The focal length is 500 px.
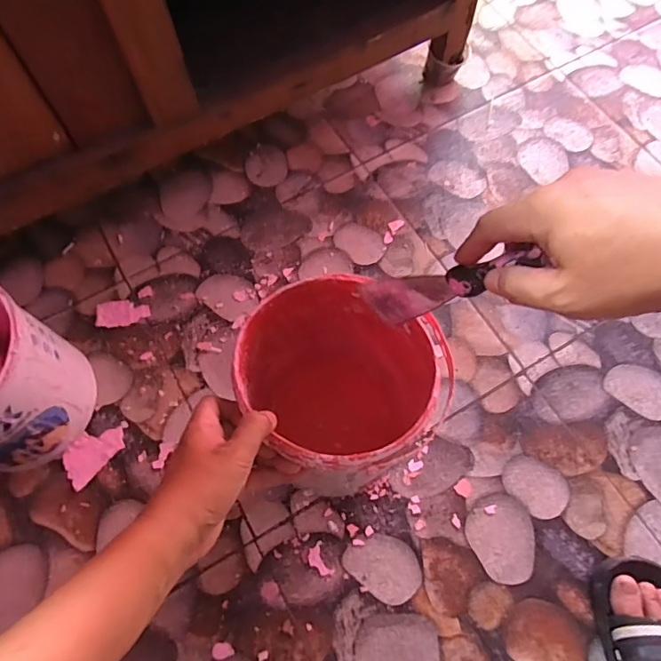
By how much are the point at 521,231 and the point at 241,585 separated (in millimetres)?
499

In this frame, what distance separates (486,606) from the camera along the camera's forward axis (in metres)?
0.556

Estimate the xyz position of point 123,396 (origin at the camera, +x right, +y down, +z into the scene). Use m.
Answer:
(-0.268, 0.086, 0.650)

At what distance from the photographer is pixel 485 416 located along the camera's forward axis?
64.0 cm

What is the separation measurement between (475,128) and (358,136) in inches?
7.69

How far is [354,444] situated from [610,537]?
1.036ft

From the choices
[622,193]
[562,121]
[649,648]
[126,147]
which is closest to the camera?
[622,193]

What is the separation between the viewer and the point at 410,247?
737mm

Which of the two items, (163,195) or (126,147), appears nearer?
(126,147)

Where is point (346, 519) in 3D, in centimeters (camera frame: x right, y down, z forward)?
(1.8, 22.3, 59.2)

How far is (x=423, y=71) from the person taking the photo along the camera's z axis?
868 millimetres

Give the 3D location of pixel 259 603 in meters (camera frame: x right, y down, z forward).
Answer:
(-0.079, 0.306, 0.561)

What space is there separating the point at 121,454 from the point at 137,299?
212 mm

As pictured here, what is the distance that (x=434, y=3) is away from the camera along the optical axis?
2.326ft

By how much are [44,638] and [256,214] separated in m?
0.604

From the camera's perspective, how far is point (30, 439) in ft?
1.817

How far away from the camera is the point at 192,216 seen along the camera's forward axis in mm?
758

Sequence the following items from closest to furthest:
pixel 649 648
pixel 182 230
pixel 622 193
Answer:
pixel 622 193
pixel 649 648
pixel 182 230

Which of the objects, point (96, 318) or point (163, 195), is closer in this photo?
point (96, 318)

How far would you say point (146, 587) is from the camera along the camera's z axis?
12.17 inches

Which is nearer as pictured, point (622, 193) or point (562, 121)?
point (622, 193)

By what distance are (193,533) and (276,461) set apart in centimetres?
10.4

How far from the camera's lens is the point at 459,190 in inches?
30.67
